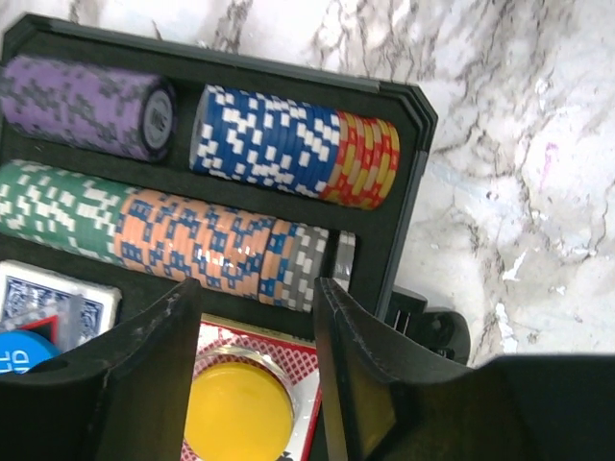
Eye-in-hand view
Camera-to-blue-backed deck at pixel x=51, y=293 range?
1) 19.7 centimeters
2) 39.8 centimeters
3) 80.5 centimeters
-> 1
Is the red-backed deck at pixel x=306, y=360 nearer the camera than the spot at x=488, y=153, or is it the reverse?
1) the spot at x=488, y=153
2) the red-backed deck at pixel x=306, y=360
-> 2
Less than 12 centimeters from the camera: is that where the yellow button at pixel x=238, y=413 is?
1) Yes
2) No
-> 2
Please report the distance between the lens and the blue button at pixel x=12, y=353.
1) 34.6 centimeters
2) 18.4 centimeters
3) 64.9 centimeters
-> 2
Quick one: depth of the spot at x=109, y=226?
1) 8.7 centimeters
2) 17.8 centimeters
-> 2
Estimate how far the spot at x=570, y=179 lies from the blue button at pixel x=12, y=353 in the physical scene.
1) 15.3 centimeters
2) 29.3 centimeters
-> 2
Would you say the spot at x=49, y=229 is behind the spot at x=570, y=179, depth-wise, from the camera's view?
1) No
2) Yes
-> 1
